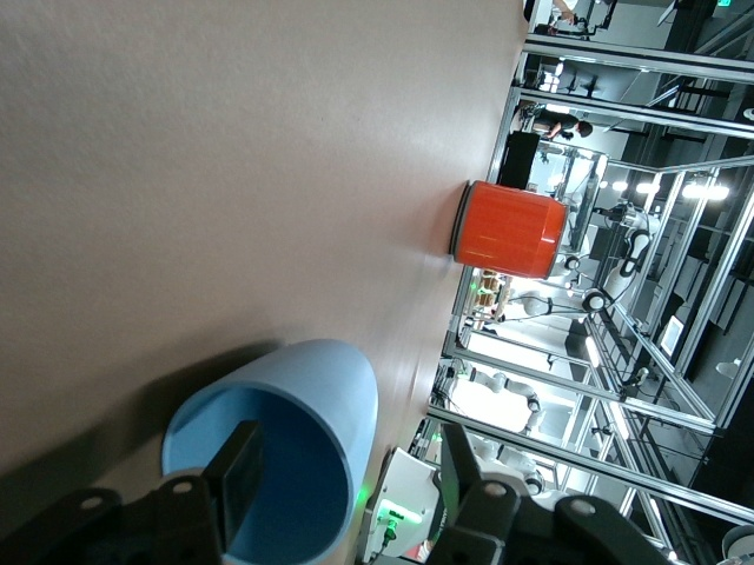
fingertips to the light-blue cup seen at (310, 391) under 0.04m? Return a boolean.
True

